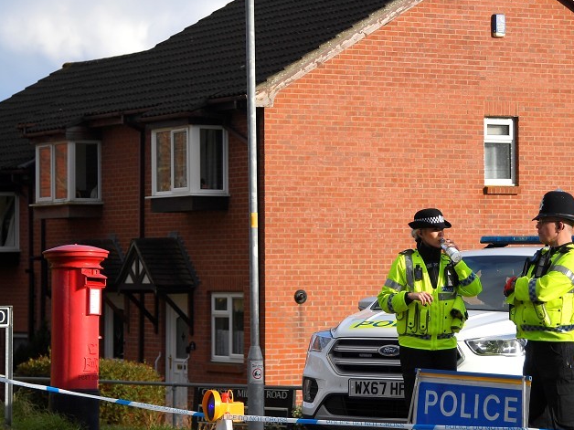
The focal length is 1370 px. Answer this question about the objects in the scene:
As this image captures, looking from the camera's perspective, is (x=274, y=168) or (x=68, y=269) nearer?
(x=68, y=269)

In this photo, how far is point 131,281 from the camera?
84.9 ft

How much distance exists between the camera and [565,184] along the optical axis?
1015 inches

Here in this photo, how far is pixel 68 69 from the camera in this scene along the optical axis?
37.0 meters

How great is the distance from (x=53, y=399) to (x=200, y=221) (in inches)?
455

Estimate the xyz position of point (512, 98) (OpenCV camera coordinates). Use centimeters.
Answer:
(420, -218, 2546)

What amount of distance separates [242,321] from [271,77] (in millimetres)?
4505

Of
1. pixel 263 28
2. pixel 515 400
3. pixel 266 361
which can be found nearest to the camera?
pixel 515 400

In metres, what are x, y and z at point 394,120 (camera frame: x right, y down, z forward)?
(1.92, -1.70, 24.48)

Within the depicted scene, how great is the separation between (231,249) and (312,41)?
4.04 meters

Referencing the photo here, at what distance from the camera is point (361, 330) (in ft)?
36.0

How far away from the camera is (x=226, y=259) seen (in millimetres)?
24672

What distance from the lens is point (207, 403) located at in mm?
10302

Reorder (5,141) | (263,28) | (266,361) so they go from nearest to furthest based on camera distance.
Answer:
(266,361)
(263,28)
(5,141)

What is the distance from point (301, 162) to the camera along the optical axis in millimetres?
23706

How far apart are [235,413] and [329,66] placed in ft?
46.5

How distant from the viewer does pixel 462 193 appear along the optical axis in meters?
25.0

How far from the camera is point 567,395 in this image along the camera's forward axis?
9281 millimetres

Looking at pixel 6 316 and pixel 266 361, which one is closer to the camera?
pixel 6 316

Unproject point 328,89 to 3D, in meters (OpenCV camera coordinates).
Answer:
(0.73, -2.21, 23.98)

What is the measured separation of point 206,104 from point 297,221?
2787 millimetres

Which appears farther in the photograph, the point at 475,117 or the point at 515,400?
the point at 475,117

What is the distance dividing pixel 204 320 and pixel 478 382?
16.3m
